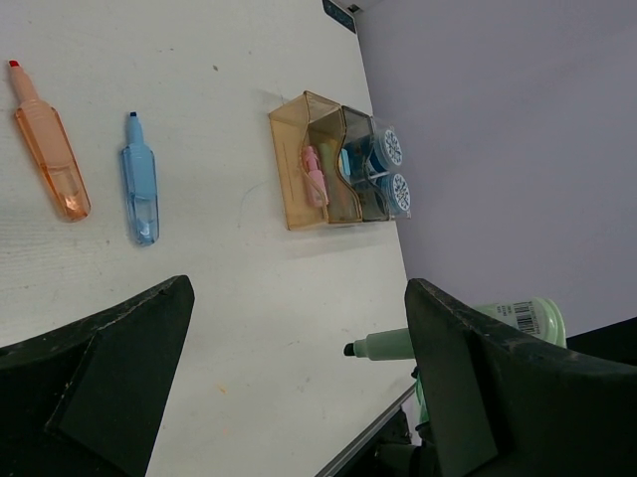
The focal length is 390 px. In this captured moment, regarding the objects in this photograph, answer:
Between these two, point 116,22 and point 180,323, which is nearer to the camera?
point 180,323

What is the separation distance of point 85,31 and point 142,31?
5.9 centimetres

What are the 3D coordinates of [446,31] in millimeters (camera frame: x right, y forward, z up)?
(250, 715, 390)

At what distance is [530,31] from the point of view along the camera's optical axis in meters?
0.639

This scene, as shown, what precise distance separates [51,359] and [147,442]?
5.4cm

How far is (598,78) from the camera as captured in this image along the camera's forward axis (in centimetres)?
59.3

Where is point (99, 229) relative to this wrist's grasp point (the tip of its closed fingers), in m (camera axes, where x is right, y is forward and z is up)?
(-0.162, 0.156, 0.027)

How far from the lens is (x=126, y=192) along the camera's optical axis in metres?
0.329

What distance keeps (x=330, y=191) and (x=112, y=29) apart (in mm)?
303

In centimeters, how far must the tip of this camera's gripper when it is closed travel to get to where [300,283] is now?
34.0

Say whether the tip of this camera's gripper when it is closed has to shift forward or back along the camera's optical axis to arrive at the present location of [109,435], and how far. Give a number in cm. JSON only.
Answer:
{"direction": "back", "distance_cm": 5.8}

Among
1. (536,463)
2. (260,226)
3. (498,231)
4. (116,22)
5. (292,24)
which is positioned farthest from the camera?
(498,231)

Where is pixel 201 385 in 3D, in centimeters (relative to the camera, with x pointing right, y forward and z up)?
(-10.0, 35.4, -13.0)

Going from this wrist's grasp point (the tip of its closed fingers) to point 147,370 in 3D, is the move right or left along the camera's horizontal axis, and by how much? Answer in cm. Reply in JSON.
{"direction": "left", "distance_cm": 4.2}

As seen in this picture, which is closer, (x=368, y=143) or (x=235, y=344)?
(x=235, y=344)

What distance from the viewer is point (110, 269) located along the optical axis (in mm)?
308

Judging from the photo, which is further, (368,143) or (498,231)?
(498,231)

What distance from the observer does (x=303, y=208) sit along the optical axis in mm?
504

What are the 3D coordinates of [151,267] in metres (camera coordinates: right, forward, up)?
(-0.137, 0.336, -0.022)

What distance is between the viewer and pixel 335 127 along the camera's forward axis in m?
0.522

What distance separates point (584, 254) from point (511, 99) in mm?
285

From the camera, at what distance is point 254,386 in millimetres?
402

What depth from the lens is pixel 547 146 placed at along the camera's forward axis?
2.094 ft

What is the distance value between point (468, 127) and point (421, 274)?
11.46 inches

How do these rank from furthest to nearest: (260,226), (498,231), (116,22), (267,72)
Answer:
(498,231), (267,72), (260,226), (116,22)

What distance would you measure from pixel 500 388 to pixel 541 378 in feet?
0.050

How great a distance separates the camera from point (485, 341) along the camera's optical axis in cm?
8.4
